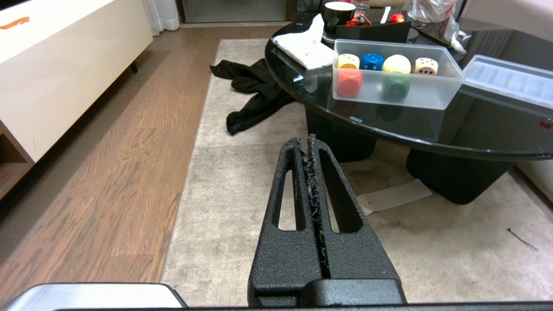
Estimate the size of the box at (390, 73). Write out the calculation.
Physical size ≈ 24.7 cm
Opposite edges: (333, 68), (463, 80)
Size in pixels = √((463 − 333)² + (80 − 68)²) = 131 px
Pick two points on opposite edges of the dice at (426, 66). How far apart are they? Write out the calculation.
Physical size ≈ 4.8 cm
Opposite edges: (415, 65), (437, 67)
Size in pixels = √((437 − 415)² + (67 − 65)²) = 22 px
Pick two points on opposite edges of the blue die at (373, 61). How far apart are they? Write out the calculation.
Physical size ≈ 4.7 cm
Opposite edges: (361, 60), (382, 62)
Size in pixels = √((382 − 361)² + (62 − 60)²) = 21 px
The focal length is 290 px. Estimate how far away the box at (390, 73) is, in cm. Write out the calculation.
Depth = focal length × physical size / size in pixels = 290 × 24.7 / 131 = 54.7 cm
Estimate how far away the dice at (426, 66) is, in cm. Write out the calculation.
Depth = focal length × physical size / size in pixels = 290 × 4.8 / 22 = 63.3 cm
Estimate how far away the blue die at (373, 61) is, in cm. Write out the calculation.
Depth = focal length × physical size / size in pixels = 290 × 4.7 / 21 = 64.9 cm
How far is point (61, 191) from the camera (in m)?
0.961
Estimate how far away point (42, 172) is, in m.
1.026
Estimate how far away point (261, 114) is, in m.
1.270
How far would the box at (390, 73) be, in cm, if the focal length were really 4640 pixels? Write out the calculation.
Depth = focal length × physical size / size in pixels = 4640 × 24.7 / 131 = 874.9 cm
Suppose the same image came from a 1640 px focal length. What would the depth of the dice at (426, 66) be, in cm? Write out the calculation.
Depth = focal length × physical size / size in pixels = 1640 × 4.8 / 22 = 357.8 cm
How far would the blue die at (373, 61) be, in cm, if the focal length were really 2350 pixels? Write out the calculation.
Depth = focal length × physical size / size in pixels = 2350 × 4.7 / 21 = 526.0 cm
